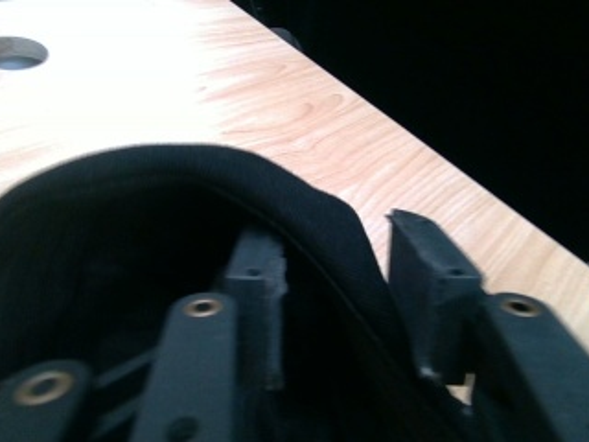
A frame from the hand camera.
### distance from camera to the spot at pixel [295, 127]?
The spot at pixel [295, 127] sits about 33.1 centimeters away.

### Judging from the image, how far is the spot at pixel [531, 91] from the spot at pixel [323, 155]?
Just about 44.6 centimeters.

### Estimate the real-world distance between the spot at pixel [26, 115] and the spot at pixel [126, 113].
Close to 6.3 centimeters.

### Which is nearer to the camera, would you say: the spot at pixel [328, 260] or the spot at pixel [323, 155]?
The spot at pixel [328, 260] is the nearer one.

